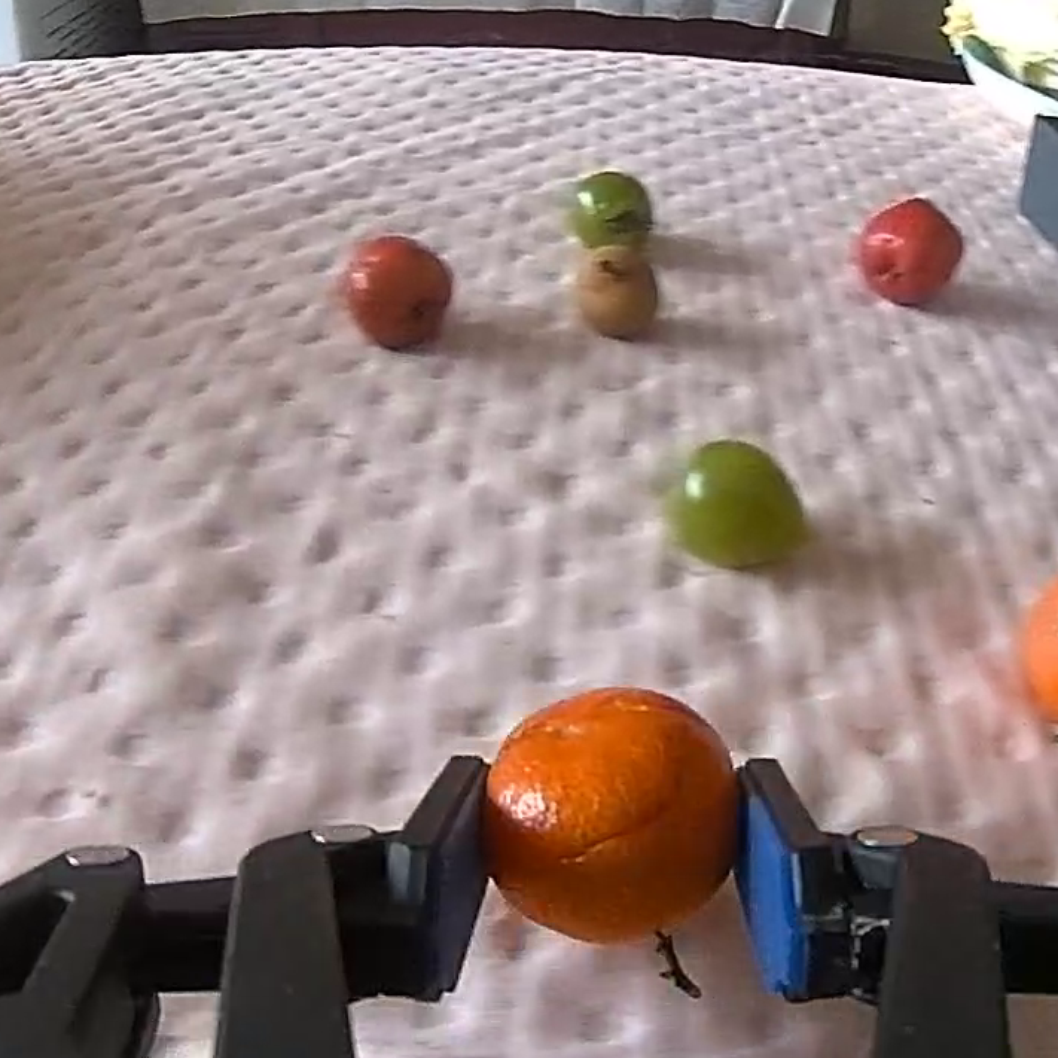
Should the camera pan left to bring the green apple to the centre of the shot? no
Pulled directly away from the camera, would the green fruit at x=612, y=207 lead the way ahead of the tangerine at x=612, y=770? yes
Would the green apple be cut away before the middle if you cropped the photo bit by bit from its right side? yes
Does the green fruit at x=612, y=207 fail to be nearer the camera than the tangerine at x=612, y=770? yes
